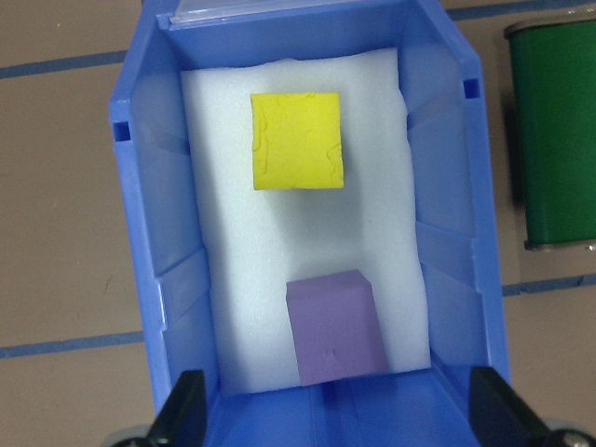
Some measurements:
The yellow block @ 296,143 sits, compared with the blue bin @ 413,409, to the left in the photo.
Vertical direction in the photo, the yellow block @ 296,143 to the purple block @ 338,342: down.
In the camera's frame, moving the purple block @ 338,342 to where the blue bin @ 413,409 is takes 5.5 centimetres right, 5.3 centimetres down and 1.9 centimetres forward.
